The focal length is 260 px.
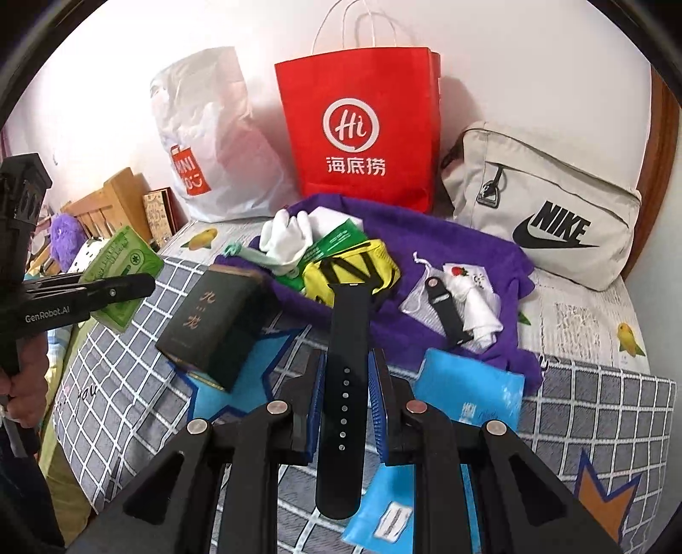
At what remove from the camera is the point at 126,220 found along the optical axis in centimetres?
67.2

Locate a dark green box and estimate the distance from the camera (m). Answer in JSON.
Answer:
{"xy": [213, 324], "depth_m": 0.221}

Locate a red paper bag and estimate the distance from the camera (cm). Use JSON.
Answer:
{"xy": [362, 132], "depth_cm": 32.3}

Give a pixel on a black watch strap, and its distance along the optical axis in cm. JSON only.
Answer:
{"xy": [345, 384], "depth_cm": 11.5}

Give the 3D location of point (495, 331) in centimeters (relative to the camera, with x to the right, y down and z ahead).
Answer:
(14.8, 4.1, 22.8)

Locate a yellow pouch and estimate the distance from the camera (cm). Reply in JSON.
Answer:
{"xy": [354, 271], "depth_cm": 29.8}

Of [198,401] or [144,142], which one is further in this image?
[144,142]

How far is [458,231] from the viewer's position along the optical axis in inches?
13.18

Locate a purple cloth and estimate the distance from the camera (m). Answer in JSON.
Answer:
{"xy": [442, 238], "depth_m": 0.348}

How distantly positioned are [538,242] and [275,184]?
1.411ft

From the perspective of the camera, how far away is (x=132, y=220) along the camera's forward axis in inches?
27.05

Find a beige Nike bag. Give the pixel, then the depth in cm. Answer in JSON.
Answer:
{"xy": [546, 213], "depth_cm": 26.4}

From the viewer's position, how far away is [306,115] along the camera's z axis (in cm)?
33.0

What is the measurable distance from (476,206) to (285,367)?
1.044 feet

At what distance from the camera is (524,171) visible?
26.5 cm

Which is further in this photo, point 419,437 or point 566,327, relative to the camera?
point 566,327

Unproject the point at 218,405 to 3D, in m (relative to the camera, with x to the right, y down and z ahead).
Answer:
(-0.131, 0.117, 0.226)

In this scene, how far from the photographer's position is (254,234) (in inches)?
16.89

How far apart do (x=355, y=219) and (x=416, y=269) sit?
0.355 feet

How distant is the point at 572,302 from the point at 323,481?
0.373 m

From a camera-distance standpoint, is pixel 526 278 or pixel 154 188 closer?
pixel 526 278

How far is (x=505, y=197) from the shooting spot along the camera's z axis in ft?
0.956

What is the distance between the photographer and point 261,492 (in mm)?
45
